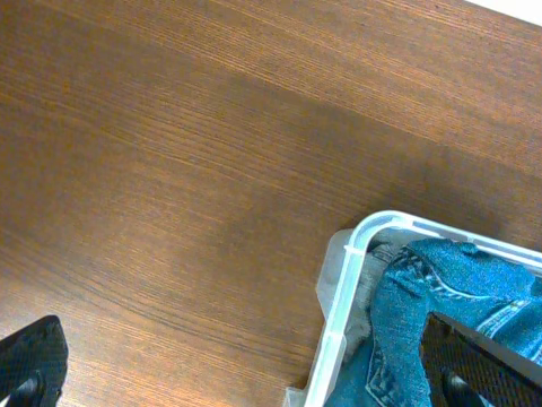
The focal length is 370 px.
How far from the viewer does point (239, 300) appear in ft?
1.223

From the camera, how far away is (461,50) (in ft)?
1.286

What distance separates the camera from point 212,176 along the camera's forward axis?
372 millimetres

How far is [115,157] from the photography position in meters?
0.365

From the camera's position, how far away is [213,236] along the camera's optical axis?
37.2 centimetres

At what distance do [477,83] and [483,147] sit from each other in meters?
0.067

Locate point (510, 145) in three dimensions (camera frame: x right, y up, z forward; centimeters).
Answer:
(24.8, 6.0, 39.5)

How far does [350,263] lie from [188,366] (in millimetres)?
224

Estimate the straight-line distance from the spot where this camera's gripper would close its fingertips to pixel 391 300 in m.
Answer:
0.194

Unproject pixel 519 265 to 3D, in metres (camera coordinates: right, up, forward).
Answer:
(0.169, -0.042, 0.259)

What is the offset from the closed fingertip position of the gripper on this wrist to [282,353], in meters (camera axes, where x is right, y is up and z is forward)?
(0.019, -0.119, 0.281)

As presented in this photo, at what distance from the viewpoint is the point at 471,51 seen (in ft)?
1.288

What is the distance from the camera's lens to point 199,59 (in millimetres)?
373

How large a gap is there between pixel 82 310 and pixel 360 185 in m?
0.312

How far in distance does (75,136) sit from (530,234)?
48.1cm

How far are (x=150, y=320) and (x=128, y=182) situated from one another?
14.3 centimetres

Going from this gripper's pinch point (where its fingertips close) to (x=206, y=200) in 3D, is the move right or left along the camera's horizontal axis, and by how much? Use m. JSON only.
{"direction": "left", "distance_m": 0.059}

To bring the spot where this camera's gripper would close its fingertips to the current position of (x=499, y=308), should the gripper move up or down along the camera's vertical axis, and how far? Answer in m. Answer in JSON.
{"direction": "down", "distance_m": 0.043}

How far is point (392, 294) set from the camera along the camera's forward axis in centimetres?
26.3

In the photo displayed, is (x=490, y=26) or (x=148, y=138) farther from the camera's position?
(x=490, y=26)

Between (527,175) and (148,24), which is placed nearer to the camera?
(148,24)

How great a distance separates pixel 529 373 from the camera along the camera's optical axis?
0.066 m

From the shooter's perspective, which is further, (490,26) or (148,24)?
(490,26)

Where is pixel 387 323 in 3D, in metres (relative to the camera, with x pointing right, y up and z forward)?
(0.082, -0.085, 0.263)

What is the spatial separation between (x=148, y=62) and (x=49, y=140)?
130 millimetres
